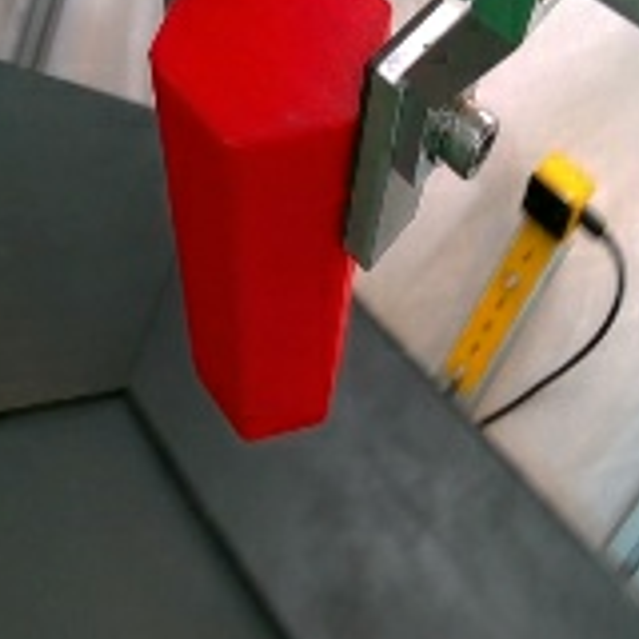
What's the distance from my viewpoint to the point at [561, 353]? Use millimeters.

611mm

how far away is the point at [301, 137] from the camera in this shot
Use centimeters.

11.1cm

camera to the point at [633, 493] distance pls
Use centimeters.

58.0cm

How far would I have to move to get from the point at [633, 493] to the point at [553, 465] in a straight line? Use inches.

2.5in

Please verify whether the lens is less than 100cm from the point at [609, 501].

yep

